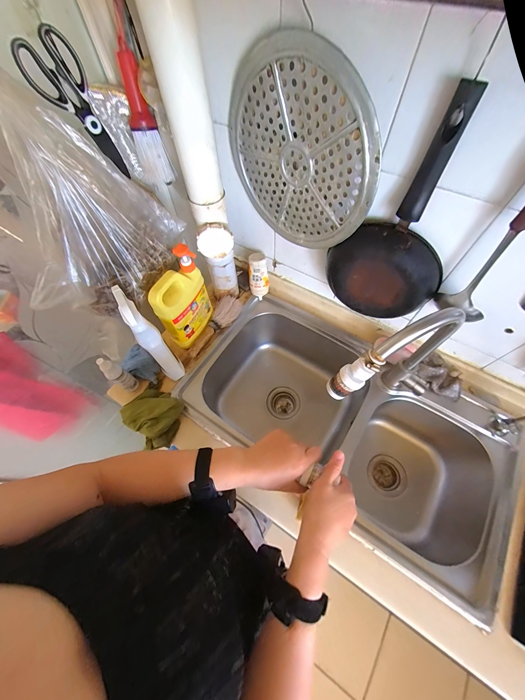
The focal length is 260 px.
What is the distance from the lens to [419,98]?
1.177ft

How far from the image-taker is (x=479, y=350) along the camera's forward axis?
0.61 metres

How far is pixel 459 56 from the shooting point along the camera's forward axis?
1.030ft

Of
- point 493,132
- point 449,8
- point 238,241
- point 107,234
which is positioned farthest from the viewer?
point 238,241

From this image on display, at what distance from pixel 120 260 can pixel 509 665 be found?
993mm

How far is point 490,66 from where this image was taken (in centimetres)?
29.9

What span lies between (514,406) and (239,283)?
0.77 meters

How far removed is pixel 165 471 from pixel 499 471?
700 mm

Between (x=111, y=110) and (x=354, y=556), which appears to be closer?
(x=111, y=110)

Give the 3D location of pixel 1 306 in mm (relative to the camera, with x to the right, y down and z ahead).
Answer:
(-1471, -247, 1485)

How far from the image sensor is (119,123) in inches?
18.29

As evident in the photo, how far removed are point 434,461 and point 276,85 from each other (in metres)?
0.89

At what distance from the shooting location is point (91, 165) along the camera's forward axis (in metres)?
0.42

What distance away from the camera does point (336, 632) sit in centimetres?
108.9

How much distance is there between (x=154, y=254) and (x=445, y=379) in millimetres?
755

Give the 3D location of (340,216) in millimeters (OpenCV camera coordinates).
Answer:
(148, -254, 499)

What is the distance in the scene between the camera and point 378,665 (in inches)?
39.33

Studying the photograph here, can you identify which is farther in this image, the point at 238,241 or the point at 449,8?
the point at 238,241

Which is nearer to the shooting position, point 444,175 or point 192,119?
point 444,175

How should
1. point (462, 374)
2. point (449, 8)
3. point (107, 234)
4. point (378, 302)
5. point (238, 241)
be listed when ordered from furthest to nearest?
point (238, 241) > point (462, 374) > point (378, 302) > point (107, 234) > point (449, 8)

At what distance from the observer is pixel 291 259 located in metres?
0.72

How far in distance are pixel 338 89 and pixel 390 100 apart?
0.08m

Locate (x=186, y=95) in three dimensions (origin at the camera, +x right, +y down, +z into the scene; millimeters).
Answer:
(-117, -394, 407)
